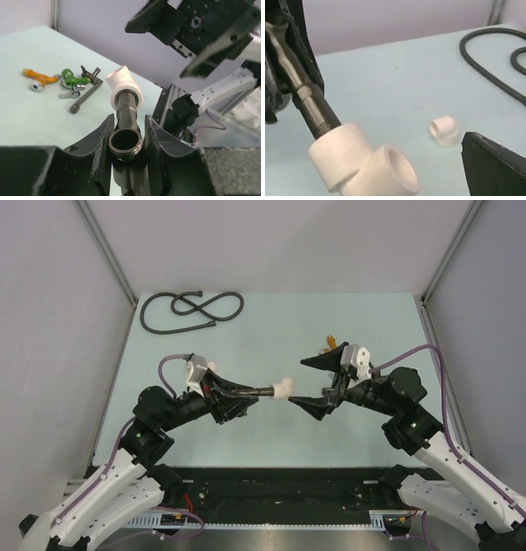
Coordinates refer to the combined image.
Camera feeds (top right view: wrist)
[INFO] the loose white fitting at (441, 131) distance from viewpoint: 23 inches
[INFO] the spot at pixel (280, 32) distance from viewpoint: 9 inches
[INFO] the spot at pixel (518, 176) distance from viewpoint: 4 inches
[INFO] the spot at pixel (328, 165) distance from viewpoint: 8 inches
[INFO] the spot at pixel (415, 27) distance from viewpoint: 36 inches
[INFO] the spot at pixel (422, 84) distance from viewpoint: 29 inches
